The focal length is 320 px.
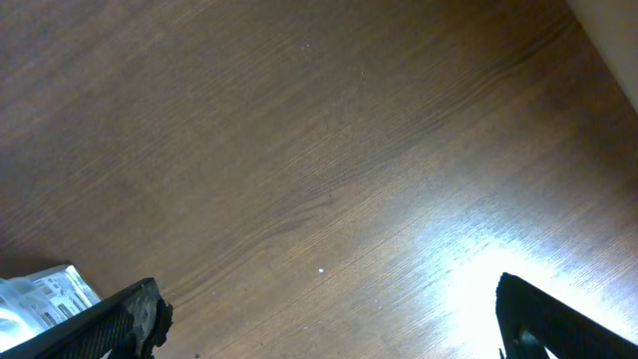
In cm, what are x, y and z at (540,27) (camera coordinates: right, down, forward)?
(27.2, -18.2, 38.7)

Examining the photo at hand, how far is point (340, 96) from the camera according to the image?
1.260ft

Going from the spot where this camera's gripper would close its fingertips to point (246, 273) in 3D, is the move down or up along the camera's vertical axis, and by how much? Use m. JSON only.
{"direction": "down", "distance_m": 0.079}

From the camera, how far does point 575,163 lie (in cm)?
39.2

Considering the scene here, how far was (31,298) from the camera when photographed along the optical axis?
12.24 inches

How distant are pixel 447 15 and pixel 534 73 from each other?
128 mm

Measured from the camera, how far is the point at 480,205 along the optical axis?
39.0 centimetres

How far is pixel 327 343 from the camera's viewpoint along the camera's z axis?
0.389 meters

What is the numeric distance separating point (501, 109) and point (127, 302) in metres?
0.428

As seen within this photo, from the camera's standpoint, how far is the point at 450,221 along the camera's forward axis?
390 millimetres

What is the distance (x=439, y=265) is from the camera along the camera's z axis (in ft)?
1.281

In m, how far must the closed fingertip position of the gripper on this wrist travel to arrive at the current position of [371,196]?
0.300

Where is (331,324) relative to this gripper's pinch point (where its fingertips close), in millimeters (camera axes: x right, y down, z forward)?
(19, 142, 294)

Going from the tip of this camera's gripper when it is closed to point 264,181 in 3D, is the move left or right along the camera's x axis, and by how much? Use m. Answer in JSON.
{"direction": "left", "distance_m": 0.061}

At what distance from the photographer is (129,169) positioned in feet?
1.244

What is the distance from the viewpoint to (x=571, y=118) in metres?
0.390

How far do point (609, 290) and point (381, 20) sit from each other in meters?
0.434

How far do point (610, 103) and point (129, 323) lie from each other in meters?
0.527

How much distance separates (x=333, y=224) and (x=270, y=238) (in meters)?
0.076

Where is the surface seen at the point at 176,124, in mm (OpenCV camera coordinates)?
(-164, -64, 380)

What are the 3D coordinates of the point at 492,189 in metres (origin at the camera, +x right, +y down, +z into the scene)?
(0.214, 0.014, 0.390)

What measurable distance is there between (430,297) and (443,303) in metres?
0.018
